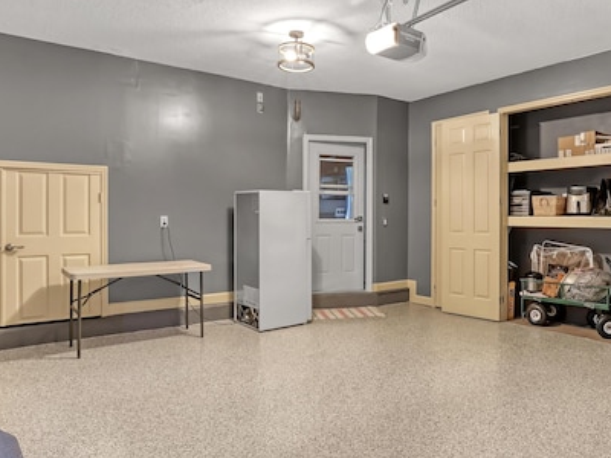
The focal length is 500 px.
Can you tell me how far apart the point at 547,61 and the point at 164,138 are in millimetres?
4145

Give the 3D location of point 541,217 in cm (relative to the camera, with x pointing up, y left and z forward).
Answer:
(12, -256, 516)

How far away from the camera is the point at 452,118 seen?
239 inches

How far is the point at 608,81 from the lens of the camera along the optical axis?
4488 millimetres

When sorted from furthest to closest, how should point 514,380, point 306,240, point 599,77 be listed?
point 306,240 → point 599,77 → point 514,380

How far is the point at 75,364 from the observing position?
434 centimetres

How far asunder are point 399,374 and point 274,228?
2.23 metres

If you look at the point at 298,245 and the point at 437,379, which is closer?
the point at 437,379

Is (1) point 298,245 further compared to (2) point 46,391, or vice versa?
(1) point 298,245

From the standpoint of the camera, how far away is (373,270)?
261 inches

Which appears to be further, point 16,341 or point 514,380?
point 16,341

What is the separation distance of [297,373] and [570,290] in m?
2.95

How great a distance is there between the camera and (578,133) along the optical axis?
201 inches

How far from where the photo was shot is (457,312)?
19.7ft

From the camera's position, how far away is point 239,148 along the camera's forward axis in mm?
6076

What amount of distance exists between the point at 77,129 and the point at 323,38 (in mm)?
2544

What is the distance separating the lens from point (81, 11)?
13.6 feet

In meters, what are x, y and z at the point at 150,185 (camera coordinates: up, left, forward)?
(0.47, 1.61, 5.53)

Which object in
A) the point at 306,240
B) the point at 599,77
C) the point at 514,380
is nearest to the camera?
the point at 514,380

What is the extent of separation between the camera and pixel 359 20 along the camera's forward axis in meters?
4.08

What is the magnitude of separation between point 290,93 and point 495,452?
494 cm

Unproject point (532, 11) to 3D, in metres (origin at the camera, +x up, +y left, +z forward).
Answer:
(1.72, -1.79, 3.71)

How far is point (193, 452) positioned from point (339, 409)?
0.92m
